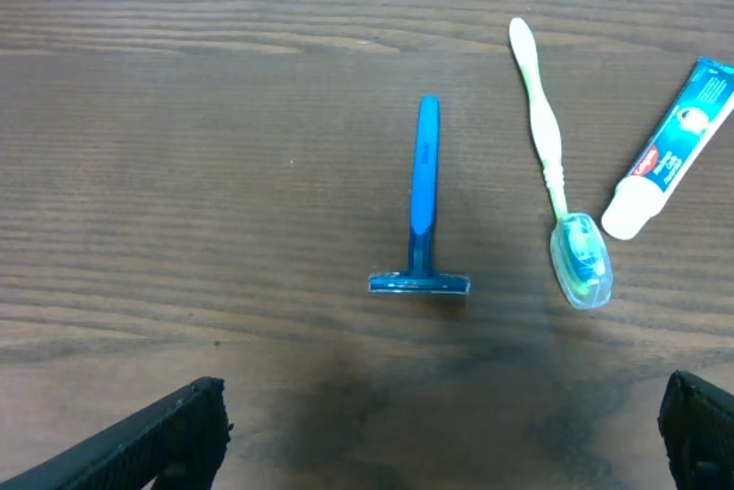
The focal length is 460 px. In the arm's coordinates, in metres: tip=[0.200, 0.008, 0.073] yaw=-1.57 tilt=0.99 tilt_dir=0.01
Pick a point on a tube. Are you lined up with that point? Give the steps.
Tube: at (719, 84)
Going straight down, the gripper lands at: (432, 447)
Gap right in the picture ≈ 0.151 m
Gap up in the picture ≈ 0.175 m
Picture right, in the arm's axes = (cos(yaw), sin(yaw)) = (cos(-1.57), sin(-1.57)) = (0.001, -1.000)
Picture up, in the arm's axes = (-sin(yaw), cos(yaw)) = (1.000, 0.001)
Move = gap right × picture right + gap up × picture up = 0.151 × (0.001, -1.000) + 0.175 × (1.000, 0.001) = (0.175, -0.151) m
Target = tip + move = (0.200, 0.008) + (0.175, -0.151) = (0.375, -0.143) m
Distance to move = √(0.175² + (-0.151)²) = 0.231 m
Lined up (within 0.02 m)? 0.231 ≥ 0.02, so no
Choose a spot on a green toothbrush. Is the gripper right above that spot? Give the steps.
Green toothbrush: at (581, 264)
Going straight down, the gripper lands at: (432, 447)
Gap right in the picture ≈ 0.060 m
Gap up in the picture ≈ 0.066 m
Picture right, in the arm's axes = (cos(yaw), sin(yaw)) = (cos(-1.57), sin(-1.57)) = (0.001, -1.000)
Picture up, in the arm's axes = (-sin(yaw), cos(yaw)) = (1.000, 0.001)
Move = gap right × picture right + gap up × picture up = 0.060 × (0.001, -1.000) + 0.066 × (1.000, 0.001) = (0.066, -0.060) m
Target = tip + move = (0.200, 0.008) + (0.066, -0.060) = (0.266, -0.052) m
Distance to move = √(0.066² + (-0.060)²) = 0.089 m
Lined up (within 0.02 m)? 0.089 ≥ 0.02, so no
